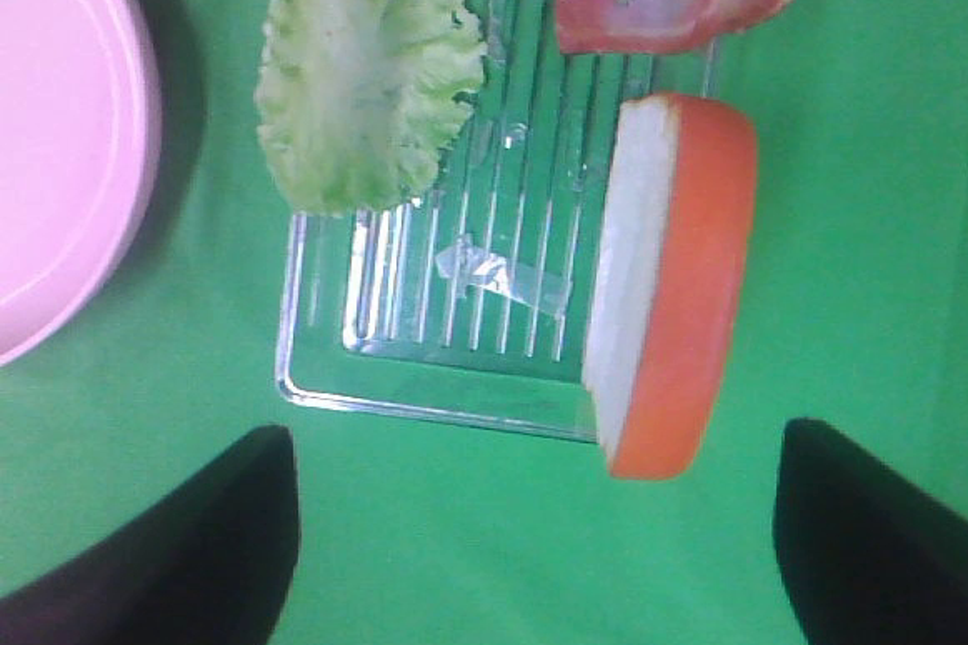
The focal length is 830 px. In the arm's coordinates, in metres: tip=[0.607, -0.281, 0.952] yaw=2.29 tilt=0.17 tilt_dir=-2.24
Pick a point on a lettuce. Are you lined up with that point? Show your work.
Lettuce: pixel (372, 72)
Spot straight below the gripper: (538, 246)
Gap right in the picture ≈ -0.062 m
Gap up in the picture ≈ 0.065 m
Picture right, in the arm's axes = (cos(yaw), sin(yaw)) = (cos(2.29), sin(2.29)) = (-0.659, 0.752)
Picture up, in the arm's axes = (-sin(yaw), cos(yaw)) = (-0.752, -0.659)
Move = gap right · picture right + gap up · picture up = -0.062 · (-0.659, 0.752) + 0.065 · (-0.752, -0.659) = (-0.008, -0.089) m
Goal = tip + move = (0.607, -0.281) + (-0.008, -0.089) = (0.599, -0.370) m
Distance to move = √((-0.008)² + (-0.089)²) = 0.089 m
Lined up (within 0.02 m)? 0.089 ≥ 0.02, so no
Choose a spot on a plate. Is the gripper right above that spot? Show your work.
Plate: pixel (79, 84)
Spot straight below the gripper: (538, 246)
Gap right in the picture ≈ -0.167 m
Gap up in the picture ≈ 0.058 m
Picture right, in the arm's axes = (cos(yaw), sin(yaw)) = (cos(2.29), sin(2.29)) = (-0.659, 0.752)
Picture up, in the arm's axes = (-sin(yaw), cos(yaw)) = (-0.752, -0.659)
Move = gap right · picture right + gap up · picture up = -0.167 · (-0.659, 0.752) + 0.058 · (-0.752, -0.659) = (0.066, -0.164) m
Goal = tip + move = (0.607, -0.281) + (0.066, -0.164) = (0.673, -0.445) m
Distance to move = √(0.066² + (-0.164)²) = 0.177 m
Lined up (within 0.02 m)? 0.177 ≥ 0.02, so no
